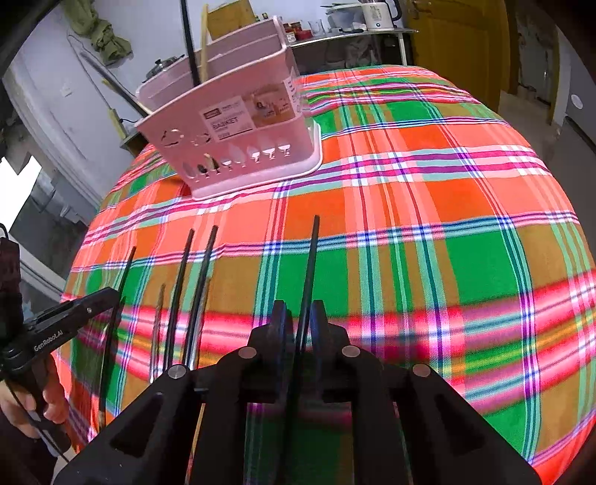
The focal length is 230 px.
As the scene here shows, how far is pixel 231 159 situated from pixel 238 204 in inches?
1.64

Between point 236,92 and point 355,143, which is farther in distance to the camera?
point 355,143

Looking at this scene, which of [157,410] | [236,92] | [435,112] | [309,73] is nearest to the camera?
[157,410]

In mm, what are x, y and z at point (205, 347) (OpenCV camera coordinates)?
(-61, 65, 135)

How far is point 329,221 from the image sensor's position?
15.7 cm

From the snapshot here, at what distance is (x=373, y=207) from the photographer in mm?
151

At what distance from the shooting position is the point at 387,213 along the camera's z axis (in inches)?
5.69

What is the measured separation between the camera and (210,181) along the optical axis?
0.697 ft

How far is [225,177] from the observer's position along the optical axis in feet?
0.680

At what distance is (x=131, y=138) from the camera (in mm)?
1018

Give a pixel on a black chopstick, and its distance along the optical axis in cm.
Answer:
(311, 269), 14.3 cm

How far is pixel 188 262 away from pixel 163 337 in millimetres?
67

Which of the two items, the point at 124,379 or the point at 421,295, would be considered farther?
the point at 124,379

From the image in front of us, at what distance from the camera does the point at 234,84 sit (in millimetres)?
125

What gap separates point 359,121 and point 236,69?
0.479 ft

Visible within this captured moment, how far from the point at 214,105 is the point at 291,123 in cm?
6.2

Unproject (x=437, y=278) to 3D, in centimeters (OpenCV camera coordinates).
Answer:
(8.0, 1.6, 11.2)

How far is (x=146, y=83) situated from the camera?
0.496 ft
